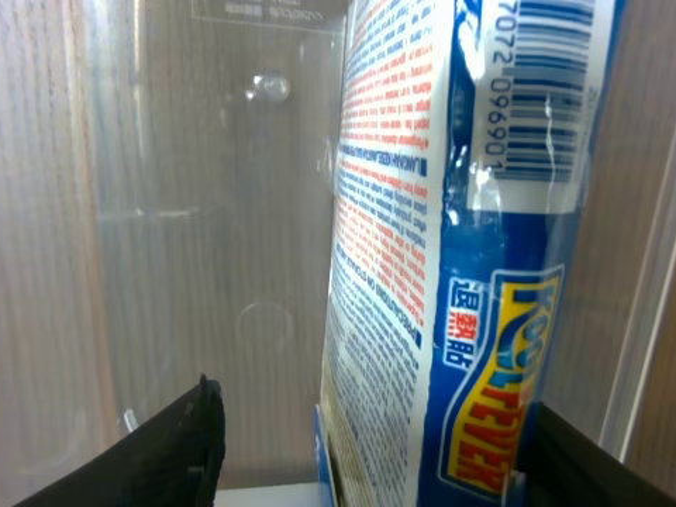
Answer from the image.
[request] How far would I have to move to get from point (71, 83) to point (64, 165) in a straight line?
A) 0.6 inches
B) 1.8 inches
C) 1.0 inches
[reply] C
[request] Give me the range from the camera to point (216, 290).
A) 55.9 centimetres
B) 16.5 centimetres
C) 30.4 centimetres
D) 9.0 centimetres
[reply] B
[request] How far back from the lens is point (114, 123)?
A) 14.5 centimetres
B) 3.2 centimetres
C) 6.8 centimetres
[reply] A
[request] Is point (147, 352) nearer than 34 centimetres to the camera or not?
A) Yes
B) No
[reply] A
